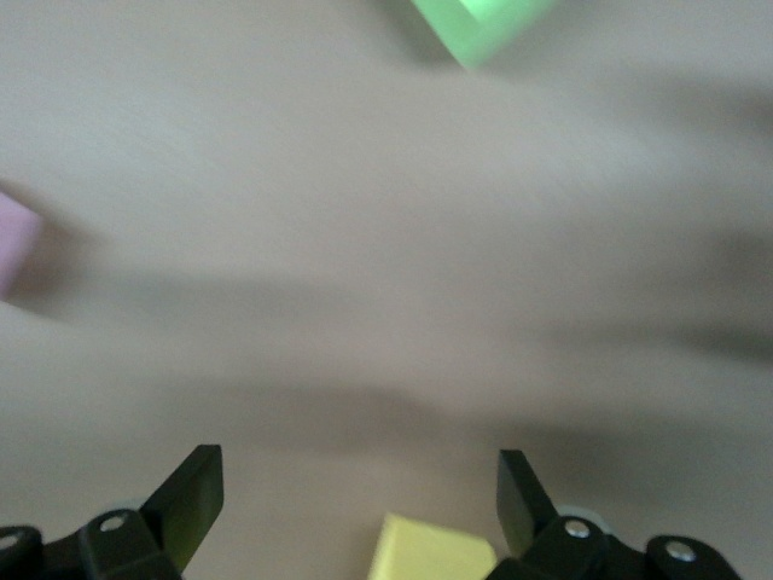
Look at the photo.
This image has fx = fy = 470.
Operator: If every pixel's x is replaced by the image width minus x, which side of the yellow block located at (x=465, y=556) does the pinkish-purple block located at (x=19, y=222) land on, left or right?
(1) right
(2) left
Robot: 1
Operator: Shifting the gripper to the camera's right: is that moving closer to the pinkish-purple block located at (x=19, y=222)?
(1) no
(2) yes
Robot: 1
